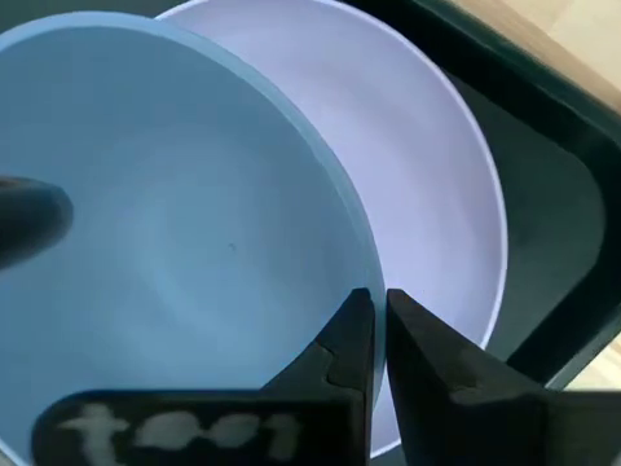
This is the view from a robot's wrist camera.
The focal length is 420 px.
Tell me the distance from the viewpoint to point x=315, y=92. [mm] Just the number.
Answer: 218
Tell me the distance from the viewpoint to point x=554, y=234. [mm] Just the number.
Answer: 202
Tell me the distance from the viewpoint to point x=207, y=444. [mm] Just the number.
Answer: 36
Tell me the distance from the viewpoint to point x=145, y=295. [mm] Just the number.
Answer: 167
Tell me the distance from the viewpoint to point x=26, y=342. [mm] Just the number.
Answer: 156
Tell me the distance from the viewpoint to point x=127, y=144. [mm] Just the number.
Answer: 147
